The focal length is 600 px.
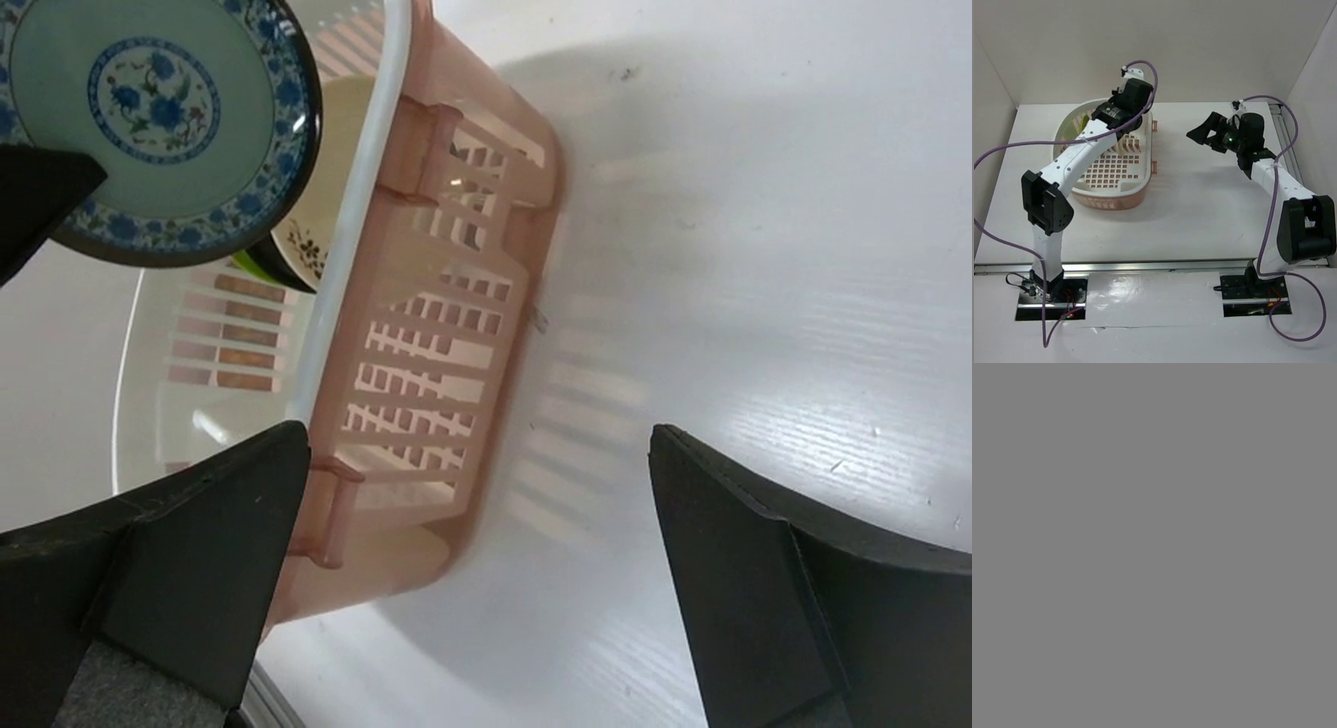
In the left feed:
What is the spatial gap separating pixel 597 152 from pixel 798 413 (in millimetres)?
212

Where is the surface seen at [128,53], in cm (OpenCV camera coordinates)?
(-16.5, -13.6, 26.2)

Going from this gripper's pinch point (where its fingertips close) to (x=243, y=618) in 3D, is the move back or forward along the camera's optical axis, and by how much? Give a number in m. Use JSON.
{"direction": "back", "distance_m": 0.037}

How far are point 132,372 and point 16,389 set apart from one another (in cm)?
30.9

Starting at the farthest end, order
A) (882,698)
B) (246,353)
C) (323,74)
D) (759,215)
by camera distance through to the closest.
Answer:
(246,353), (323,74), (759,215), (882,698)

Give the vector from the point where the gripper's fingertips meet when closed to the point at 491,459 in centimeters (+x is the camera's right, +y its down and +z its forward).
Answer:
(0.0, 4.9, 25.8)

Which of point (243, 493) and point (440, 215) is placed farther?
point (440, 215)

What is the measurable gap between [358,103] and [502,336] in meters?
0.181

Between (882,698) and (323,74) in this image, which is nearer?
(882,698)

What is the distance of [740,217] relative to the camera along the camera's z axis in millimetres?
316

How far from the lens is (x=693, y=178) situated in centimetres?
34.0

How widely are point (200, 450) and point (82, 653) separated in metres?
0.480

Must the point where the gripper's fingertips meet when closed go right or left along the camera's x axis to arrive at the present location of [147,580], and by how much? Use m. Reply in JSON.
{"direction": "left", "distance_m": 0.043}

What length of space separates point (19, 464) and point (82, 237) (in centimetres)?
58.7

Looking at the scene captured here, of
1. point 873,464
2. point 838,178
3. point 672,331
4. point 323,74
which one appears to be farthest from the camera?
point 323,74

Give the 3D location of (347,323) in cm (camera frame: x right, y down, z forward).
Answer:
(-7.2, -1.8, 28.1)

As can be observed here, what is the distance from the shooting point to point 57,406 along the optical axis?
0.703m

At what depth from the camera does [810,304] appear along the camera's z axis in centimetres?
28.4

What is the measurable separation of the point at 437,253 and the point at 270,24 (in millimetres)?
133

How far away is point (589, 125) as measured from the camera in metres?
0.402

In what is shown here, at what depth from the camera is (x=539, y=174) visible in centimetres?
37.8

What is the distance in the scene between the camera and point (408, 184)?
27.7 cm

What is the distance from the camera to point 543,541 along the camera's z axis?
1.213 feet

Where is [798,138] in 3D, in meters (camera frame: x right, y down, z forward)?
(0.153, -0.113, 0.301)

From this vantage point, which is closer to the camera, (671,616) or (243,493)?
(243,493)

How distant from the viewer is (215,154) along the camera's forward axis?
29.6cm

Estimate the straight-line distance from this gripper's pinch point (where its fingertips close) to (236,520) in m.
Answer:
0.059
